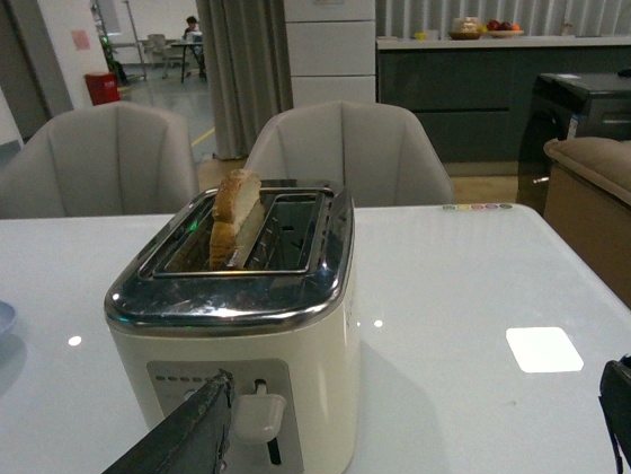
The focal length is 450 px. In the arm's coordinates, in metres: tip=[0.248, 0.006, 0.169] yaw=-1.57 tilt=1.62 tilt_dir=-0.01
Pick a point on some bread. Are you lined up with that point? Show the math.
Bread: pixel (234, 216)
Where the gripper would land if it went straight down: below the image
Error right in the image ≈ -0.104 m
Error up in the image ≈ 0.238 m
Image right, in the arm's axes = (cos(yaw), sin(yaw)) = (cos(-1.57), sin(-1.57)) = (0.001, -1.000)
Image up, in the arm's axes = (-sin(yaw), cos(yaw)) = (1.000, 0.001)
Move = error right × image right + error up × image up = -0.104 × (0.001, -1.000) + 0.238 × (1.000, 0.001) = (0.238, 0.104) m
New position = tip + move = (0.248, 0.006) + (0.238, 0.104) = (0.486, 0.110) m
Length of the move = √(0.238² + 0.104²) = 0.260 m
Lined up (within 0.02 m)? 0.260 ≥ 0.02, so no
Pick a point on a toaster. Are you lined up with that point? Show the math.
Toaster: pixel (238, 340)
Where the gripper would land if it went straight down: below the image
Error right in the image ≈ -0.078 m
Error up in the image ≈ 0.124 m
Image right, in the arm's axes = (cos(yaw), sin(yaw)) = (cos(-1.57), sin(-1.57)) = (0.001, -1.000)
Image up, in the arm's axes = (-sin(yaw), cos(yaw)) = (1.000, 0.001)
Move = error right × image right + error up × image up = -0.078 × (0.001, -1.000) + 0.124 × (1.000, 0.001) = (0.124, 0.078) m
New position = tip + move = (0.248, 0.006) + (0.124, 0.078) = (0.372, 0.084) m
Length of the move = √(0.124² + 0.078²) = 0.146 m
Lined up (within 0.02 m)? 0.146 ≥ 0.02, so no
